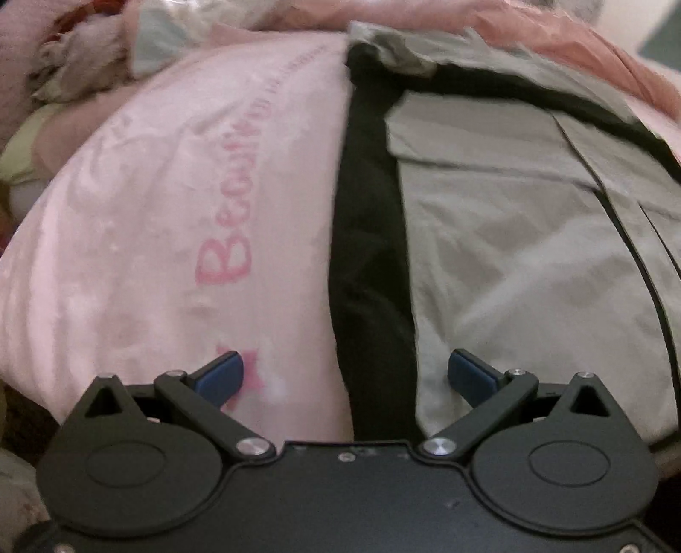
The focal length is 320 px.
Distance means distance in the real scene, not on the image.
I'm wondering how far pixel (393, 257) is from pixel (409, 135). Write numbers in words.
Fourteen centimetres.
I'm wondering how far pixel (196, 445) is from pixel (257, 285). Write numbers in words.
Twelve centimetres.
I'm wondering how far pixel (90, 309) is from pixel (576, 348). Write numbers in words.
Thirty centimetres.
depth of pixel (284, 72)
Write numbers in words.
Thirty-six centimetres.
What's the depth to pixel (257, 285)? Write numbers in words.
Seventeen centimetres.
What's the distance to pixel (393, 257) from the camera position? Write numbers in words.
Seventeen centimetres.
